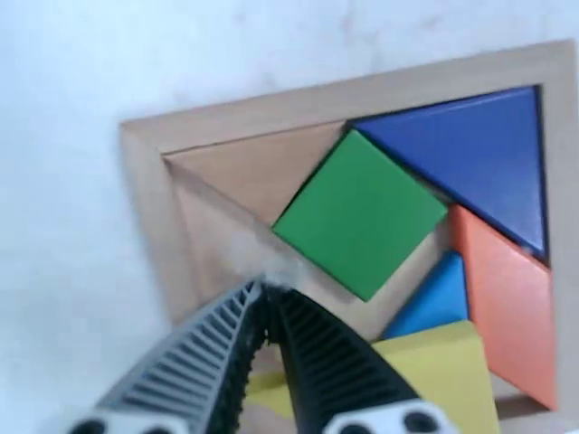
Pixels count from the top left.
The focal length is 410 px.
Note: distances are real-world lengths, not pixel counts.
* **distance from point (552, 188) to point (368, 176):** 4.7cm
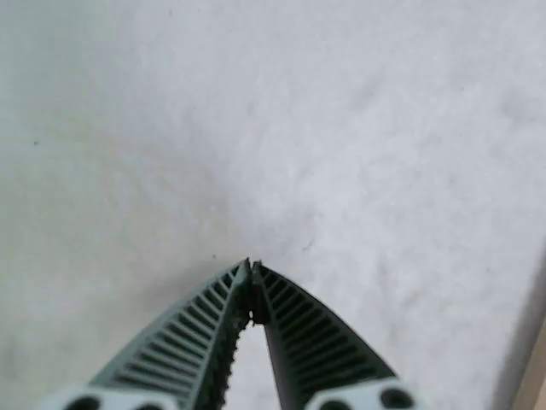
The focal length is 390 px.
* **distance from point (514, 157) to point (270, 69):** 8.3cm
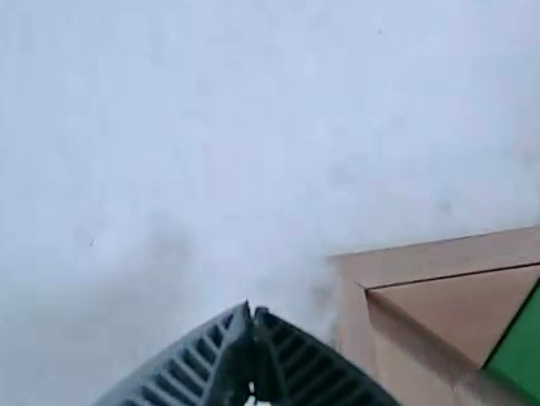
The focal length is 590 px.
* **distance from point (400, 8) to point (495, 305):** 8.3cm
